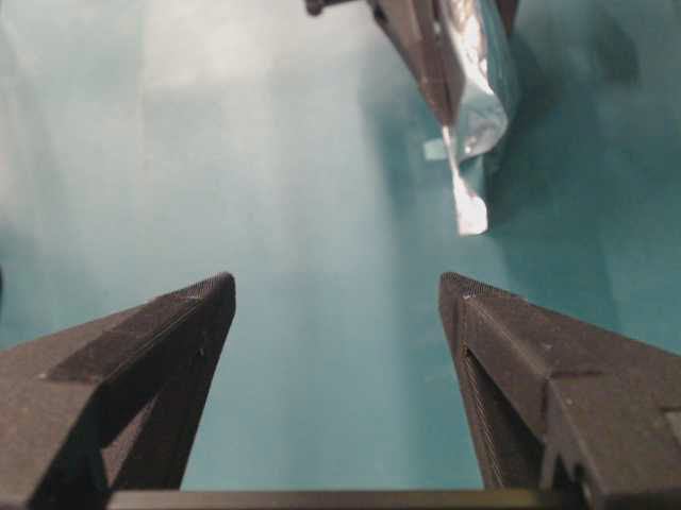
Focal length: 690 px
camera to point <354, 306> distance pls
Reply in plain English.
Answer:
About 22.5 centimeters from the camera.
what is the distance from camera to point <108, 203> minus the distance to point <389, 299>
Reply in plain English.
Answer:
By about 3.7 centimeters.
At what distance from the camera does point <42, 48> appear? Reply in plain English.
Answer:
About 28.7 centimeters.
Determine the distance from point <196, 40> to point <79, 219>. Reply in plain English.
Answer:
I get 8.2 centimeters.
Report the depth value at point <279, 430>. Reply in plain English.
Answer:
About 22.2 centimeters.
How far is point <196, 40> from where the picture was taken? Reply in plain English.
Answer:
Looks like 26.7 centimeters.
